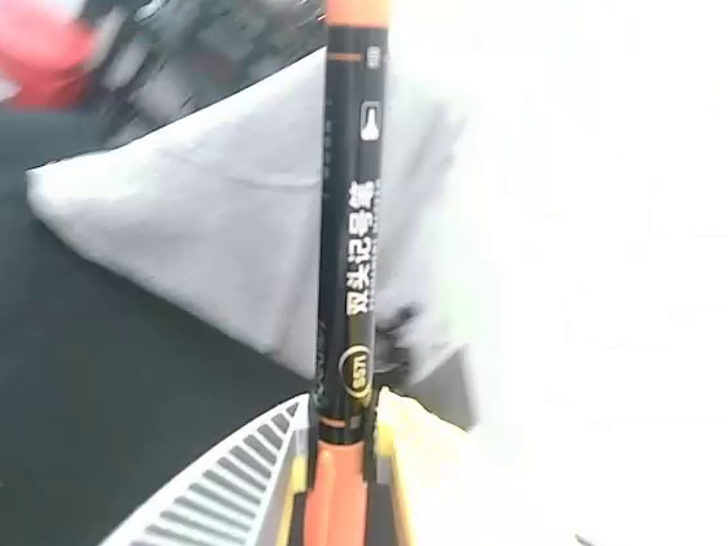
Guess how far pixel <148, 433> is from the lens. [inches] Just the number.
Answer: 14.4
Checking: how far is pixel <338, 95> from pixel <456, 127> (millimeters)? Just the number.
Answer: 432
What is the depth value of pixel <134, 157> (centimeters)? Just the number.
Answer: 42.0
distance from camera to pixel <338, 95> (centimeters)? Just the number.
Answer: 10.4
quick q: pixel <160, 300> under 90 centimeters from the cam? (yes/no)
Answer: Yes
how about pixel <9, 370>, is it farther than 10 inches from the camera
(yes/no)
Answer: Yes
